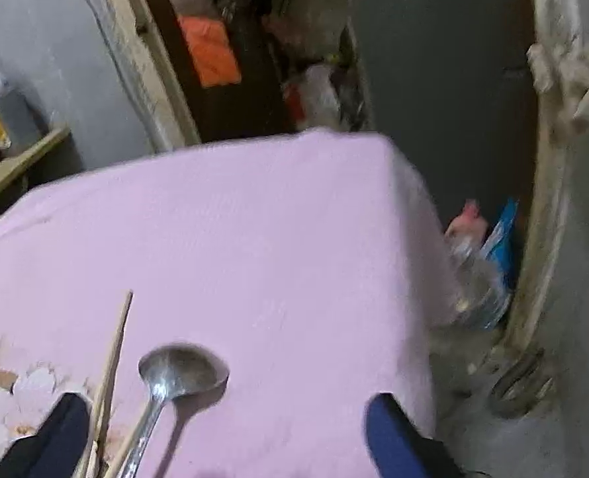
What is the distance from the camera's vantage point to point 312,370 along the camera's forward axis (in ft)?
0.588

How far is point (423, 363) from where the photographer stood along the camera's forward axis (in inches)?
7.34

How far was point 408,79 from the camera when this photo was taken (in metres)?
0.924

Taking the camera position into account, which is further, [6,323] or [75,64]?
[75,64]

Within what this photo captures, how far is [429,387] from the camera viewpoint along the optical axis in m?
0.180

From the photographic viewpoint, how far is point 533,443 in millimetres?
724

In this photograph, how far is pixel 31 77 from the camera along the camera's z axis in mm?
677

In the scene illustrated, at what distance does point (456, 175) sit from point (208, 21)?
981mm

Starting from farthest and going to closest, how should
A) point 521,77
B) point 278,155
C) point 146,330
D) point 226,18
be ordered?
point 226,18 → point 521,77 → point 278,155 → point 146,330

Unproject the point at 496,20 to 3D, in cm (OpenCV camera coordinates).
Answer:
(50.7, -53.5, 79.7)

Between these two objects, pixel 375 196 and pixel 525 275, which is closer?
pixel 375 196

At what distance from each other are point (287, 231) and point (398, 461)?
19.6 centimetres

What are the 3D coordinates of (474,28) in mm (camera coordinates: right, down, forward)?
(451, -513, 819)

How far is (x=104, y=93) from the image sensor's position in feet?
2.274

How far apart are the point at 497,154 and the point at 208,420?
42.22 inches

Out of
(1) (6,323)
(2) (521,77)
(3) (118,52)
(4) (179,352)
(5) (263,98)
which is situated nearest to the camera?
(4) (179,352)

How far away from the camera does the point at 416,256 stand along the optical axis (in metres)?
0.268

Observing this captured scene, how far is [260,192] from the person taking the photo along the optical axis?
0.313 m

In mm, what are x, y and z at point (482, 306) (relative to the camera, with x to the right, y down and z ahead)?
(469, 149, 919)

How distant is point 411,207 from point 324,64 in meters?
1.468

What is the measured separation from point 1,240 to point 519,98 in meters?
1.115

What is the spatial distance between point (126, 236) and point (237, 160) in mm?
122

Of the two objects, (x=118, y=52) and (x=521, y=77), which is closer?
(x=118, y=52)
